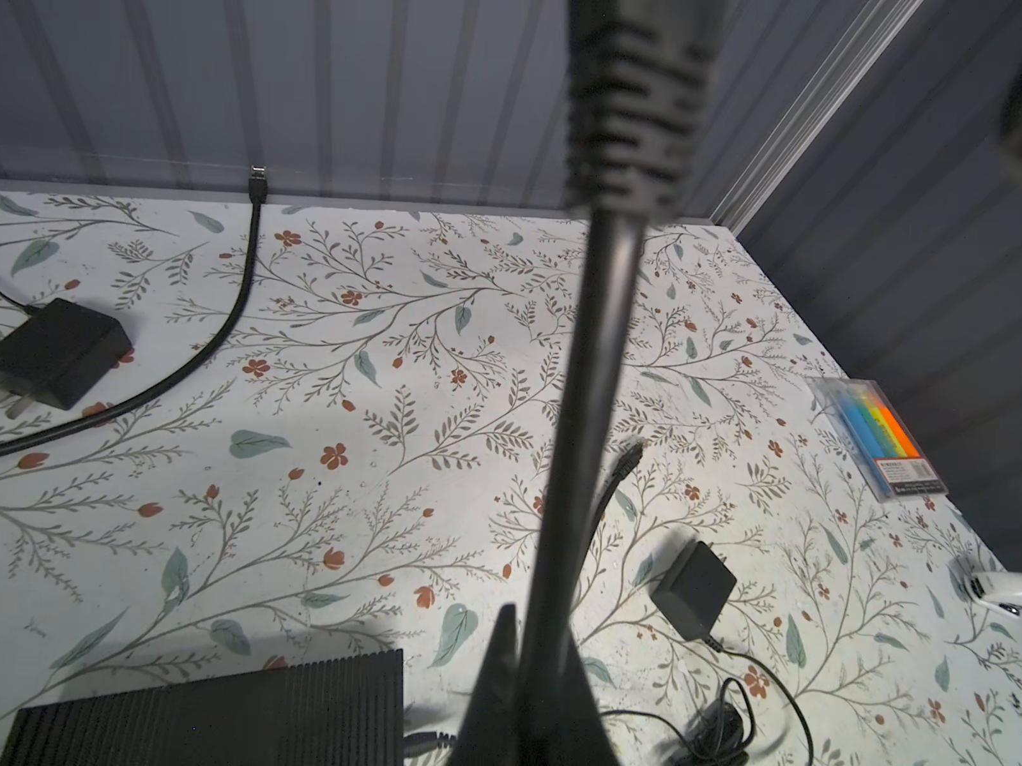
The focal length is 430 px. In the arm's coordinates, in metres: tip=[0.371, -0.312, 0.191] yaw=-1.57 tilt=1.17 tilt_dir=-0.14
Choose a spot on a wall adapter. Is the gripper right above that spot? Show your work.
Wall adapter: pixel (53, 357)
Where the gripper would land: (417, 706)
Offset right in the picture ≈ -0.218 m
Offset up in the picture ≈ 0.136 m
Picture right, in the arm's axes = (cos(yaw), sin(yaw)) = (cos(-1.57), sin(-1.57)) = (0.001, -1.000)
Picture up, in the arm's axes = (-sin(yaw), cos(yaw)) = (1.000, 0.001)
Move = offset right * picture right + offset up * picture up = -0.218 * (0.001, -1.000) + 0.136 * (1.000, 0.001) = (0.136, 0.218) m
New position = tip + move = (0.371, -0.312) + (0.136, 0.218) = (0.507, -0.094) m
Length of the move = sqrt(0.136^2 + 0.218^2) = 0.257 m
Lined up (within 0.02 m)? 0.257 >= 0.02, so no
